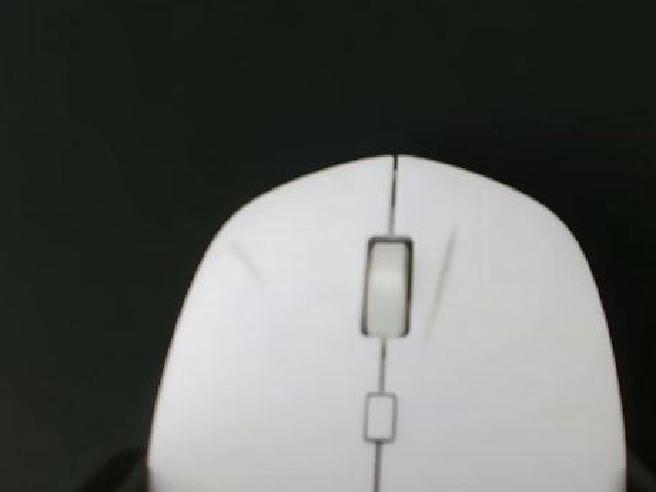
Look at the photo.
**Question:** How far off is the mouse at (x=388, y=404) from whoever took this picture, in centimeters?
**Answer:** Estimated at 11.5 centimeters.

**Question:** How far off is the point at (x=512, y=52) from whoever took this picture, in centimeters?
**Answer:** Estimated at 15.2 centimeters.

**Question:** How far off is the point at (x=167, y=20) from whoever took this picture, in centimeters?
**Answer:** Estimated at 16.1 centimeters.

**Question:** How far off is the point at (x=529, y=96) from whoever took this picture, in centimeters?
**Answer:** Estimated at 15.2 centimeters.

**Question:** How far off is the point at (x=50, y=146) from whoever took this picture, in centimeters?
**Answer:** Estimated at 16.6 centimeters.

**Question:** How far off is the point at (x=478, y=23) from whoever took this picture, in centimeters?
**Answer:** Estimated at 15.3 centimeters.

